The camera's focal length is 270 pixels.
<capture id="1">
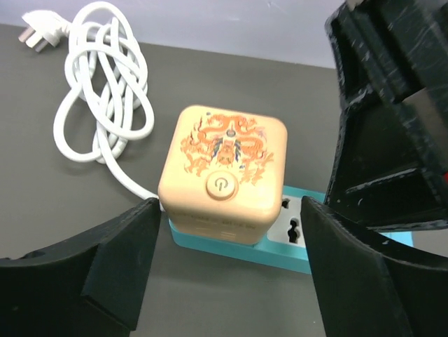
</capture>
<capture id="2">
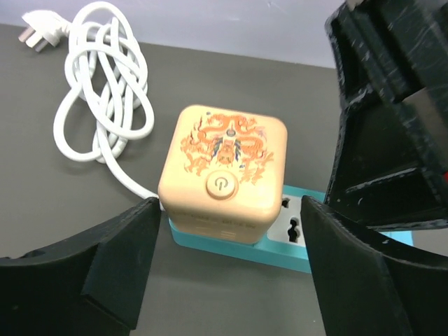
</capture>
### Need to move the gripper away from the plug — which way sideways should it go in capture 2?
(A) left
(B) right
B

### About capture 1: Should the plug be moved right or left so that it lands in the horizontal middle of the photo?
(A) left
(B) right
B

